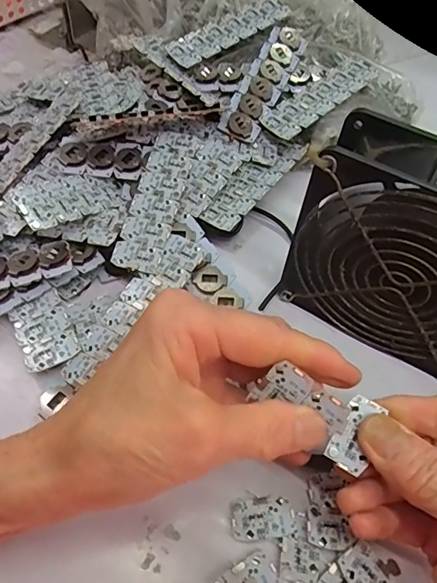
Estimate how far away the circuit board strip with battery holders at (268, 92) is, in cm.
34.2
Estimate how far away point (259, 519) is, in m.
0.212
